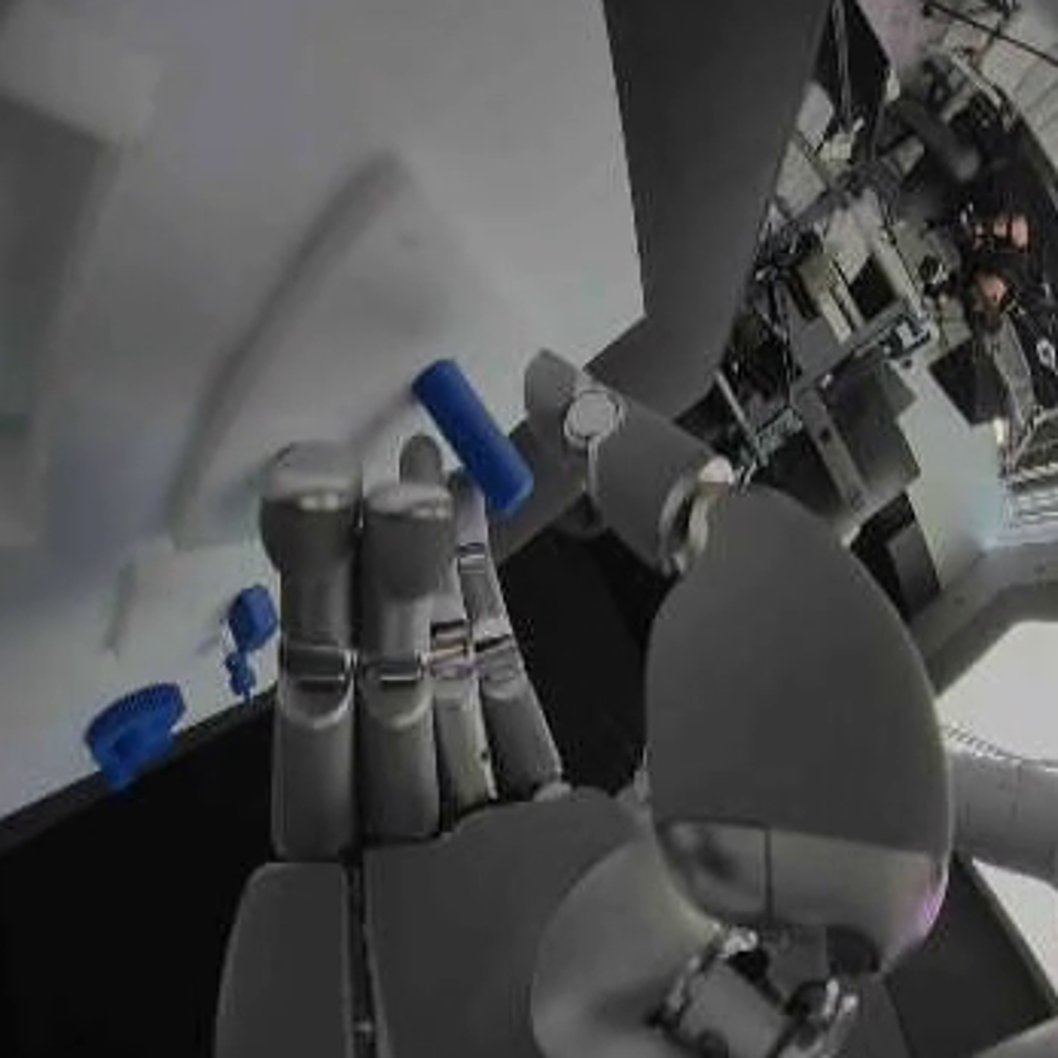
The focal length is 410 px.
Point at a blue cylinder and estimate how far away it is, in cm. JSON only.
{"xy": [452, 403], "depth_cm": 11.9}
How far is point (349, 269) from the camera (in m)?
0.07
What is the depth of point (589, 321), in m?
0.18
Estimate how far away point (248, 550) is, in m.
0.13
